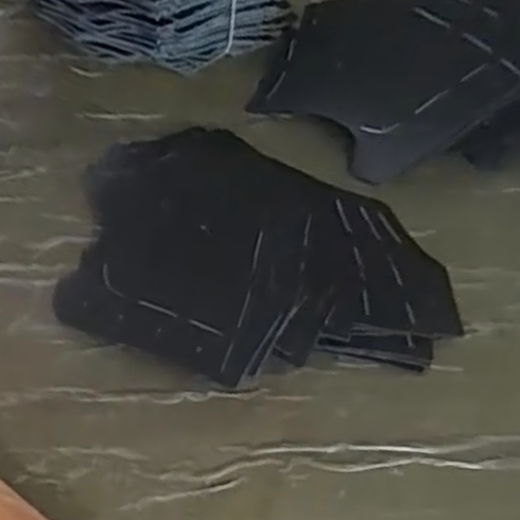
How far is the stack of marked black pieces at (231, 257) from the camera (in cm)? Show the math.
Endpoints: (88, 192), (463, 335)
Physical size ≈ 19.4 cm
Apparent size = √((463 − 88)² + (335 − 192)²) = 401 px
Focal length ≈ 790 px
Distance from the camera = focal length × physical size / apparent size = 790 × 19.4 / 401 = 38.2 cm
